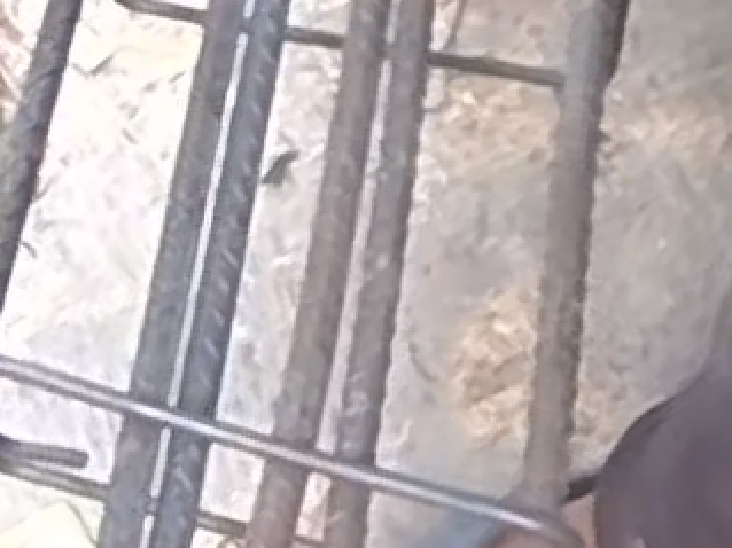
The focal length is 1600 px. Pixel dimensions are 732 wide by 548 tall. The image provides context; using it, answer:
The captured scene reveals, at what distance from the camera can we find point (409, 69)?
14.39 inches

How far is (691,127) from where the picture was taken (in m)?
0.605

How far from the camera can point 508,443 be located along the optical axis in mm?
544

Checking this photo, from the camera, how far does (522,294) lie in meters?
0.569

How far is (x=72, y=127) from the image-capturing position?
589mm

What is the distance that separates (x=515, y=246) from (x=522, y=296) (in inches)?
0.78

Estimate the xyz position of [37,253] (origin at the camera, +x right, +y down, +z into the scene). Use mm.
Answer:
(-116, -7, 561)

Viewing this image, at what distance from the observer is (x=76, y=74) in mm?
595

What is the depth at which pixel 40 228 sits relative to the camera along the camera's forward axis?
1.853 feet

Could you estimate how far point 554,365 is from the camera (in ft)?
1.075

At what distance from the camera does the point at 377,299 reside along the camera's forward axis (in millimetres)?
336

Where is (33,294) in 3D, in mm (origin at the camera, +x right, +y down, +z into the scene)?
(-117, 7, 555)

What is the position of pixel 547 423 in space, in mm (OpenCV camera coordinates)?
(36, 30, 323)
